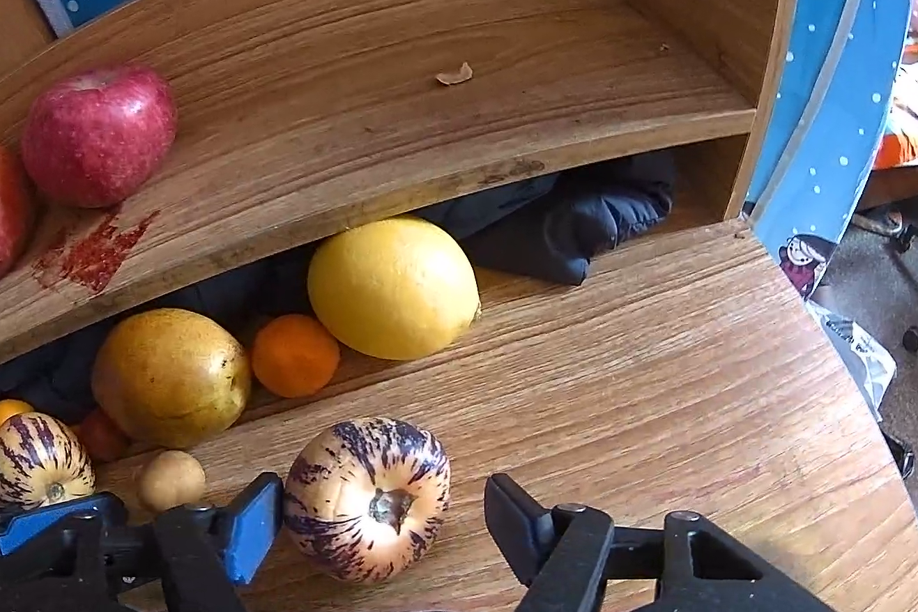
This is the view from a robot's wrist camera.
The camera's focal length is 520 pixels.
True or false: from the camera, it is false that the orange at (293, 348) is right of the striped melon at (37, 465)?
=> false
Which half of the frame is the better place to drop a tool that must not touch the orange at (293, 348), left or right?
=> right
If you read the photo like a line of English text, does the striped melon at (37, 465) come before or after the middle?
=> before
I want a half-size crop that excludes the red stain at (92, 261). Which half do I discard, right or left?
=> left
